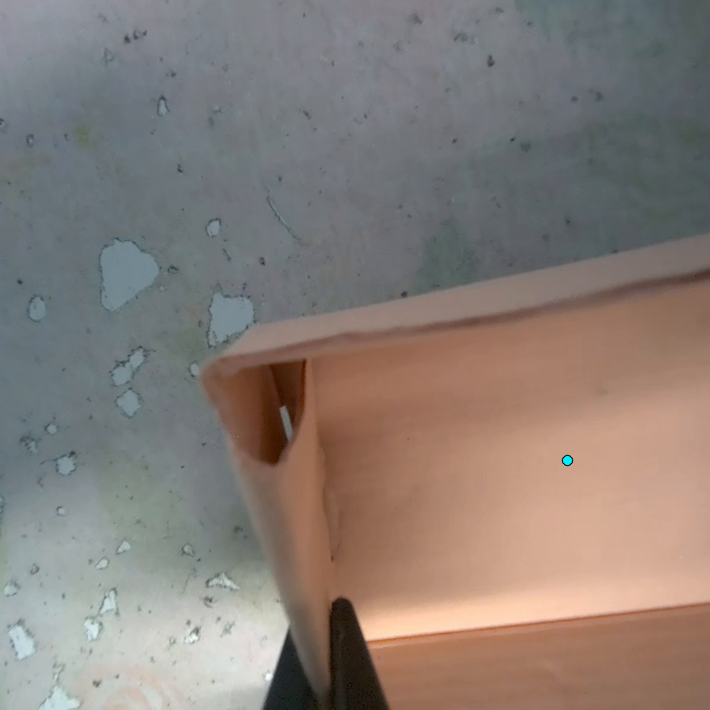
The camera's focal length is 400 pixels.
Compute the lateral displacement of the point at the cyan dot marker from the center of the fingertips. 6.9 cm to the right.
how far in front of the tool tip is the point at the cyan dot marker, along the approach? 2.7 cm.
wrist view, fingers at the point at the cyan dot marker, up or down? Up.
